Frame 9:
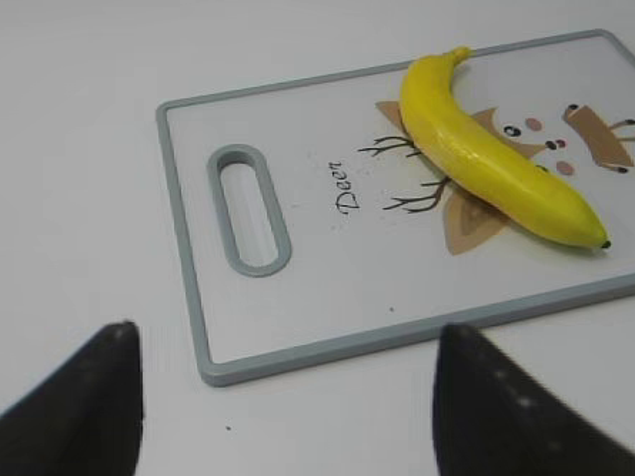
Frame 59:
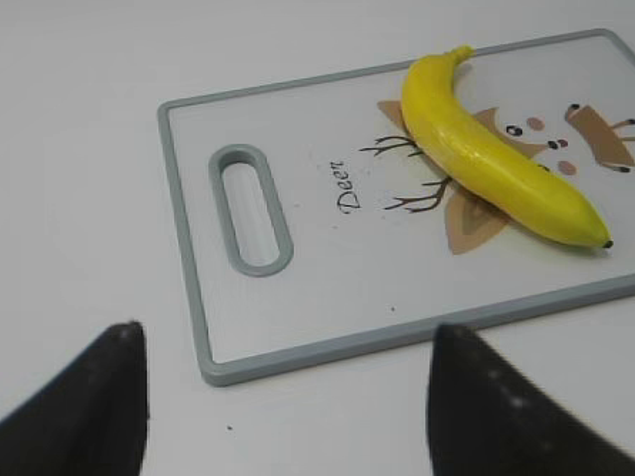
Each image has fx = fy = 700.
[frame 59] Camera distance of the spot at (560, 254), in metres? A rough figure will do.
0.43
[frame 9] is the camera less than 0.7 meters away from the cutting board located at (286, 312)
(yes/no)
Yes.
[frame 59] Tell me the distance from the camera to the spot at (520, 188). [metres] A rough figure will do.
0.43
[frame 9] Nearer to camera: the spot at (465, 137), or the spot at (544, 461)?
spot at (544, 461)
